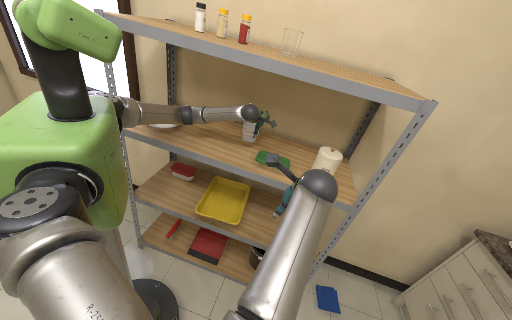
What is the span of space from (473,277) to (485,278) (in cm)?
6.1

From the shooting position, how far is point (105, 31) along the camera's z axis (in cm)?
34.3

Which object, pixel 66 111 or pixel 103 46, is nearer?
pixel 103 46

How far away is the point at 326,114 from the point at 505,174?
0.986 meters

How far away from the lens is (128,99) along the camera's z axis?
69.3 centimetres

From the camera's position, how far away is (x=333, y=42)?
0.974 metres

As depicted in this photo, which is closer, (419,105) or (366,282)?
(419,105)

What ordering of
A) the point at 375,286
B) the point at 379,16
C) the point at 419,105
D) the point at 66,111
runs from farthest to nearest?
the point at 375,286 > the point at 379,16 > the point at 419,105 > the point at 66,111

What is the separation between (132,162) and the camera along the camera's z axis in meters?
1.768

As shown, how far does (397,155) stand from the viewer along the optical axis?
707 mm

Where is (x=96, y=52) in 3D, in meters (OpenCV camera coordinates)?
(-0.277, -0.187, 0.349)

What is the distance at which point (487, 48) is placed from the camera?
2.786 feet

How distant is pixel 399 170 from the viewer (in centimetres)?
120.2

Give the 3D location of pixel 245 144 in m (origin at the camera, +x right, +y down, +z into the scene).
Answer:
(-0.057, -0.085, 1.100)

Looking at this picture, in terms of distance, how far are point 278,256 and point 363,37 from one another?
3.533 ft

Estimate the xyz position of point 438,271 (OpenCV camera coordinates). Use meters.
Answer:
(1.183, 0.723, 1.303)

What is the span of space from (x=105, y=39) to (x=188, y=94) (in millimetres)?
998

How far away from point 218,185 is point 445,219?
1506mm

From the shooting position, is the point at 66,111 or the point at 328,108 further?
the point at 328,108

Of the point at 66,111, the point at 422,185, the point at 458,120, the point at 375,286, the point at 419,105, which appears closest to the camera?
the point at 66,111

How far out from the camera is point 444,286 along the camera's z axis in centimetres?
123.5

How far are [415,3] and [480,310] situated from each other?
1.468m

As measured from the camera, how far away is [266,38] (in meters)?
1.037
